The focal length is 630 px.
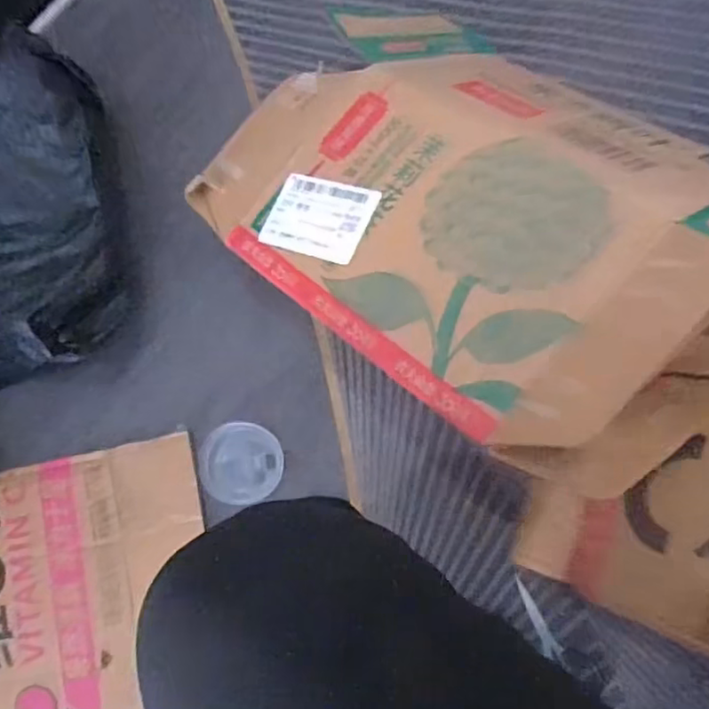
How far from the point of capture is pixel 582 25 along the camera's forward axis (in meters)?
0.743

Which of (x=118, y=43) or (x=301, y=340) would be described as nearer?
(x=301, y=340)

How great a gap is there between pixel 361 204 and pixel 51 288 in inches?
12.53

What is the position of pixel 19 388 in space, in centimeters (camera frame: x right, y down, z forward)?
(-33.8, 4.1, 65.6)

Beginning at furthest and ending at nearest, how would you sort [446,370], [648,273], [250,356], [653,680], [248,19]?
[248,19] > [250,356] > [653,680] > [446,370] > [648,273]

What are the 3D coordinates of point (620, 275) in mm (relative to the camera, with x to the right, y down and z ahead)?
(186, -50, 447)

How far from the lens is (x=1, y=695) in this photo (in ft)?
2.085

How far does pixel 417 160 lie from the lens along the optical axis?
1.843 feet

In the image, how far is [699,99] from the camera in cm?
69.5

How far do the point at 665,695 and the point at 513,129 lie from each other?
0.529 m

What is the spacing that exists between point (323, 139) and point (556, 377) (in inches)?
12.51

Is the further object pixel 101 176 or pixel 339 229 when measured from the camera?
pixel 101 176

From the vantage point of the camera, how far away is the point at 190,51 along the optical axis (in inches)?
34.08

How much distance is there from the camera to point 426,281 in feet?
1.668

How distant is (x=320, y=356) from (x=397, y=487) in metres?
0.165

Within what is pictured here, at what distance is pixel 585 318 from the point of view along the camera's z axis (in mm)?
447

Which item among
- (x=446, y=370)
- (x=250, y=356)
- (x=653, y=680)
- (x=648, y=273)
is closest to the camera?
(x=648, y=273)

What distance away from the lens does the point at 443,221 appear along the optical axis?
1.726ft

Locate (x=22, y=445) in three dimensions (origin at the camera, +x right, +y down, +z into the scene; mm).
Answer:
(-353, 103, 681)

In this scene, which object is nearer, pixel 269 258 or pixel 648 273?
pixel 648 273

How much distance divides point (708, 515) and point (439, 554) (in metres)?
0.261

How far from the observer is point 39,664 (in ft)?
2.117

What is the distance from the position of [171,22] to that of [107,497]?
578mm
